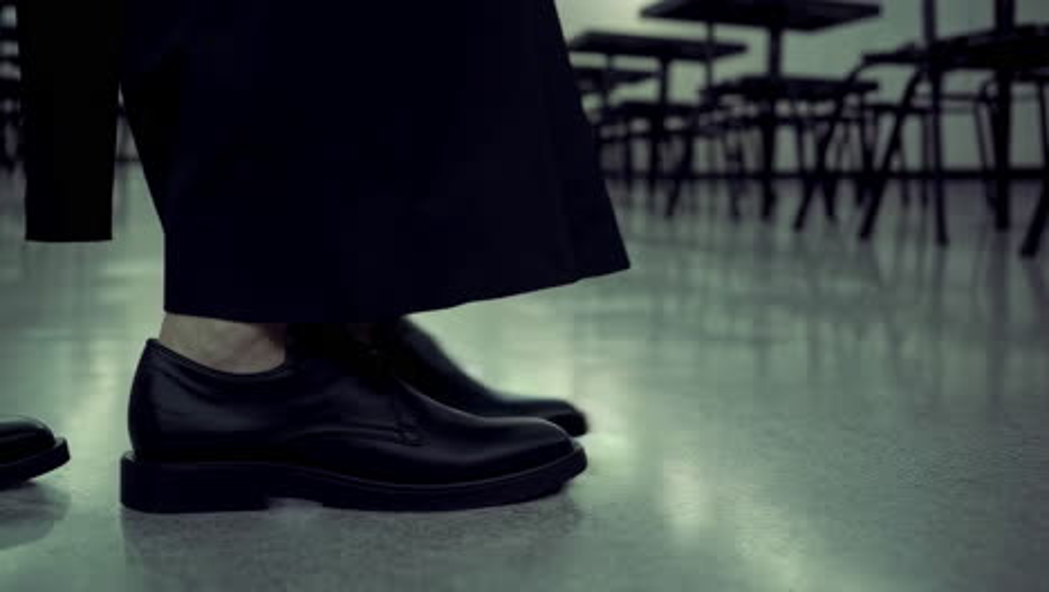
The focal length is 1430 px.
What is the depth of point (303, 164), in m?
0.920
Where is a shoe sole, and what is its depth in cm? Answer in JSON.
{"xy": [319, 485], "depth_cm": 94.3}
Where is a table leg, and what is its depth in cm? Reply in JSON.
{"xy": [769, 126], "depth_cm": 442.2}
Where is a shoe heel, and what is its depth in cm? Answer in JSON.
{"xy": [187, 487], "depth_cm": 93.1}
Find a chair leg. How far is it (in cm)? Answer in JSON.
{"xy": [888, 158], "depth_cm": 326.3}
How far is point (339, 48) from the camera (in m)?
0.917
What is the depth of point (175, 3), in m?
0.929
